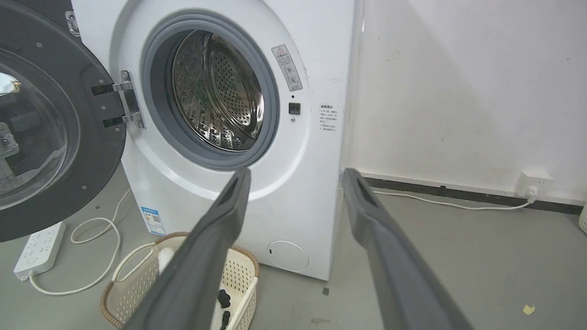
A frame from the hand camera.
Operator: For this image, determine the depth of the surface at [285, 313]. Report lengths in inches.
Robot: I'd say 22.5 in.
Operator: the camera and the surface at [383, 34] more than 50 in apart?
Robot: No.
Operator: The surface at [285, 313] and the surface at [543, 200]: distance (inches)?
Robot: ~39.6 in
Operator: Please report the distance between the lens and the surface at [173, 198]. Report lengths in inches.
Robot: Around 25.2 in.
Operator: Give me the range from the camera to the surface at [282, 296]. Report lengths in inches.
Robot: 24.0 in, roughly.
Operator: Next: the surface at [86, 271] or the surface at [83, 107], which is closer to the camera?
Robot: The surface at [83, 107] is nearer.
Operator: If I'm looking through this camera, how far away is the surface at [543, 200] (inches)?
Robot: Somewhere near 32.4 in.
